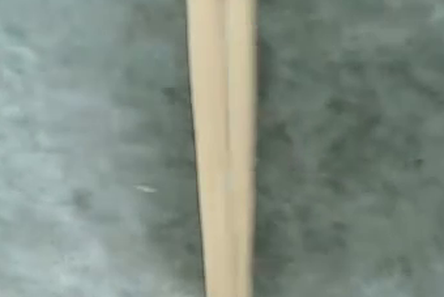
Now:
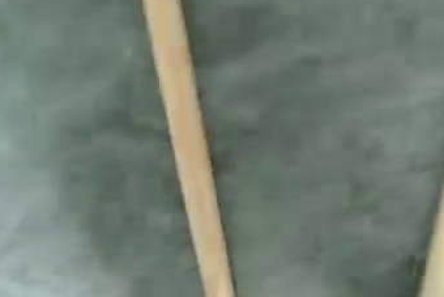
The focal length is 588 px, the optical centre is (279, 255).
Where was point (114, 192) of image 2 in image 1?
[362, 132]
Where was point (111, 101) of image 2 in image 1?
[400, 51]
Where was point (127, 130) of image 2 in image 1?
[401, 81]
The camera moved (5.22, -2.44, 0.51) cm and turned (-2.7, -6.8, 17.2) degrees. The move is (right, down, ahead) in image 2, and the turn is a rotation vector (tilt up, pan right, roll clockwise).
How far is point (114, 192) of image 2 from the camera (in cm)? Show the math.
Same point in image 1: (362, 132)
Lens distortion: small
Without the rotation = (362, 132) rotated by (2.7, 6.8, -17.2) degrees = (389, 70)
Parallax in x = 389 - 114 = 275 px
Pixels from centre = 389 - 279 = 110 px
Depth = (focal length * move right - pixels from centre * move ahead) / parallax = (588 * 5.22 - 110 * 0.51) / 275 = (3069.36 - 56.1) / 275 = 3013.26 / 275 = 11.0 cm
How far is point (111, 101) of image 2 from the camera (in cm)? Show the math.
Same point in image 1: (400, 51)
Lens distortion: small
Without the rotation = (400, 51) rotated by (2.7, 6.8, -17.2) degrees = (403, -25)
Parallax in x = 403 - 111 = 292 px
Pixels from centre = 403 - 279 = 124 px
Depth = (focal length * move right - pixels from centre * move ahead) / parallax = (588 * 5.22 - 124 * 0.51) / 292 = (3069.36 - 63.24) / 292 = 3006.12 / 292 = 10.3 cm
